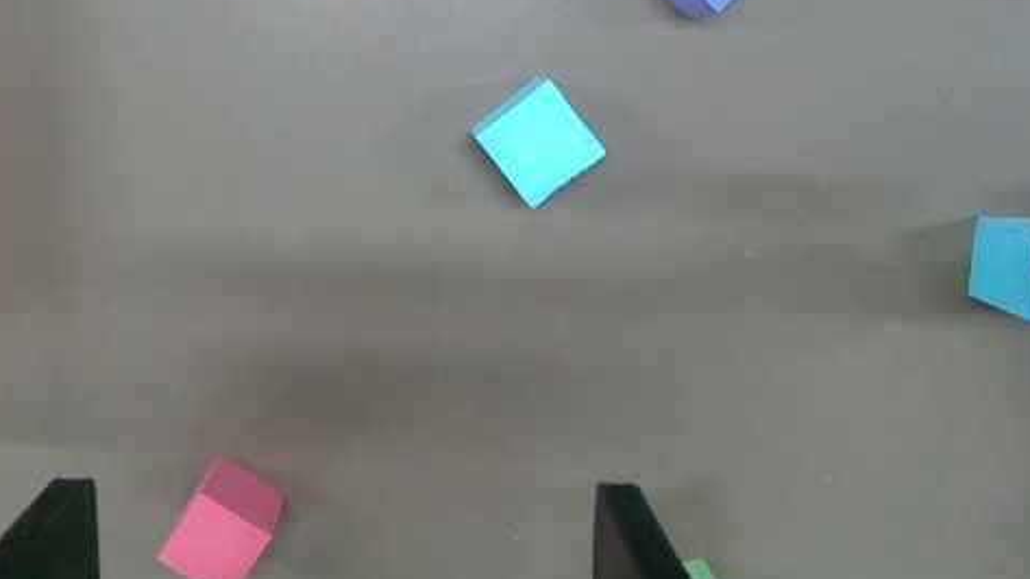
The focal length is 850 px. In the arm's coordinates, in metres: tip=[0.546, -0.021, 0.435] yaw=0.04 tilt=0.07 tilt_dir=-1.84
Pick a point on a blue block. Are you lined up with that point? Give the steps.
Blue block: pixel (534, 136)
Spot straight below the gripper: (402, 175)
Error right in the image ≈ 0.085 m
Error up in the image ≈ 0.033 m
Image right, in the arm's axes = (cos(yaw), sin(yaw)) = (cos(0.04), sin(0.04)) = (0.999, 0.040)
Image up, in the arm's axes = (-sin(yaw), cos(yaw)) = (-0.040, 0.999)
Move = error right * image right + error up * image up = 0.085 * (0.999, 0.040) + 0.033 * (-0.040, 0.999) = (0.084, 0.036) m
Goal = tip + move = (0.546, -0.021) + (0.084, 0.036) = (0.630, 0.015) m
Length of the move = sqrt(0.084^2 + 0.036^2) = 0.091 m
Lined up (within 0.02 m)? 0.091 >= 0.02, so no
